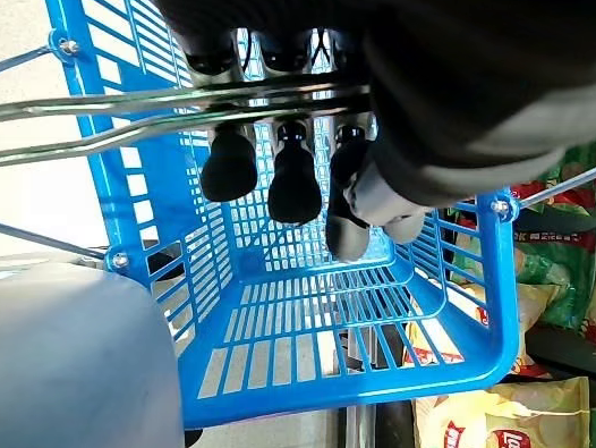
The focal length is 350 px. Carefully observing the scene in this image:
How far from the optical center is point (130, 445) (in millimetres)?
133

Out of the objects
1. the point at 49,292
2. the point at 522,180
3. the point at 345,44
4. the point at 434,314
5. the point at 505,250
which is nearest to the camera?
the point at 522,180

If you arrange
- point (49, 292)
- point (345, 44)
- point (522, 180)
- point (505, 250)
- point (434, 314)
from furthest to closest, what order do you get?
point (434, 314), point (505, 250), point (49, 292), point (345, 44), point (522, 180)

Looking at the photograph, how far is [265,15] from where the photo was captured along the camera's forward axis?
72 millimetres

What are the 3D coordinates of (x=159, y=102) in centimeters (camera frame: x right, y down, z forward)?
(-4.5, -3.9, 11.5)

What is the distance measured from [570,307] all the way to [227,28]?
0.75 metres

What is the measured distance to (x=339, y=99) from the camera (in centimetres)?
11.9

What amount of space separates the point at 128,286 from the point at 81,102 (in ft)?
0.33

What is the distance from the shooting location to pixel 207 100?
0.11 m

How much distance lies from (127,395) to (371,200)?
0.400 feet

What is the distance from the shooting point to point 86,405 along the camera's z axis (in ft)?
0.40

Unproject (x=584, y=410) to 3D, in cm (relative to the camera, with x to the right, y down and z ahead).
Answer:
(40.7, 26.5, 50.7)

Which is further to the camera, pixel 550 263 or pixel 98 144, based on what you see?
pixel 550 263

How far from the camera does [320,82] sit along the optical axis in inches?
4.40

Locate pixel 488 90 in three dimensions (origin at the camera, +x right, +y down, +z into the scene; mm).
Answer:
(28, -20, 53)

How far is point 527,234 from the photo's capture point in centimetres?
66.4

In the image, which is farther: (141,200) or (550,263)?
(550,263)

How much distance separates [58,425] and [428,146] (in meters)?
0.14

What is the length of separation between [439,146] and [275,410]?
210 millimetres

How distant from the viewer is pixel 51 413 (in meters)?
0.11

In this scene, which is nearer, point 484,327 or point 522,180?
point 522,180

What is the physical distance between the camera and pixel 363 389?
0.760 feet
